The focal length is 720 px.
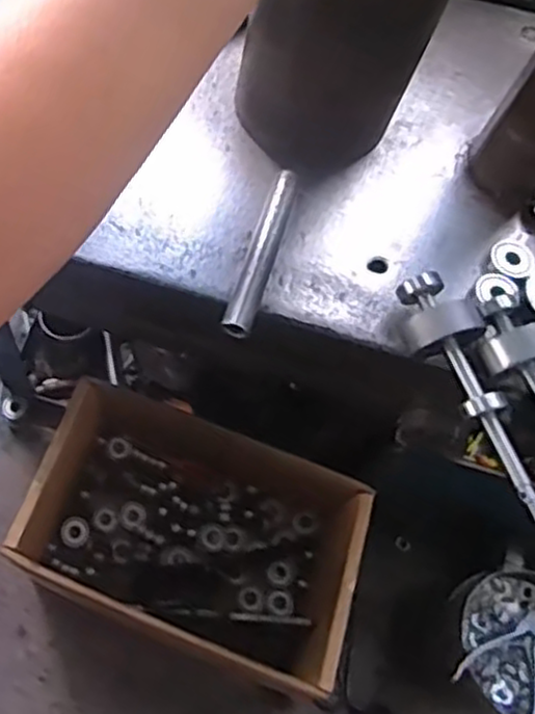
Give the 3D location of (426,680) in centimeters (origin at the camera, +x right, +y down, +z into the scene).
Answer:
(16.3, 34.2, 91.1)

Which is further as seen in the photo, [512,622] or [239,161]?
[512,622]

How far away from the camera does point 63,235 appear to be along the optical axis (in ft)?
0.877

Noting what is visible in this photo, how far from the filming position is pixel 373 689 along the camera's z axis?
0.920 metres

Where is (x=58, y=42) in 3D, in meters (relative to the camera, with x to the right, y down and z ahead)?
(-0.070, -0.107, 0.224)

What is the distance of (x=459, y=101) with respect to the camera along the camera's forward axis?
64.2cm

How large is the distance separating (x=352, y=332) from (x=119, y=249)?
181 millimetres

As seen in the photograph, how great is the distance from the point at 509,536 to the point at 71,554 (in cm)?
47.3

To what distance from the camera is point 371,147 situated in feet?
1.976

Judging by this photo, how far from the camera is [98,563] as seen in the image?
836mm

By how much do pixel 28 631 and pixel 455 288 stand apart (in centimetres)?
60.8

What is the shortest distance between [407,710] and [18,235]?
0.817 meters

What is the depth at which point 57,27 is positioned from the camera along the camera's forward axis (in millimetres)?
225

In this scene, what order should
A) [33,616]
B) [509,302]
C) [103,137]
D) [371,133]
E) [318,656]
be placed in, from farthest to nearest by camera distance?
[33,616], [318,656], [371,133], [509,302], [103,137]

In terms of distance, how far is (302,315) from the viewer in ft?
1.776

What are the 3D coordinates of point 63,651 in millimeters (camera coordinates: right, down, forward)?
(-232, 319, 843)

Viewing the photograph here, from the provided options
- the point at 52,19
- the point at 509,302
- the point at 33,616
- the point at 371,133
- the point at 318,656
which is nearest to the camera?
the point at 52,19

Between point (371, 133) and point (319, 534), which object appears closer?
point (371, 133)

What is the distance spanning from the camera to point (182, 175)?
572 millimetres

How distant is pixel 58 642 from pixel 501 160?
0.680 meters

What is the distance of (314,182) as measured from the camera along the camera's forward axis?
1.862ft

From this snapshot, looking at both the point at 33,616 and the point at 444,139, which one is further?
the point at 33,616

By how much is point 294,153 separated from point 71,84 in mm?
344
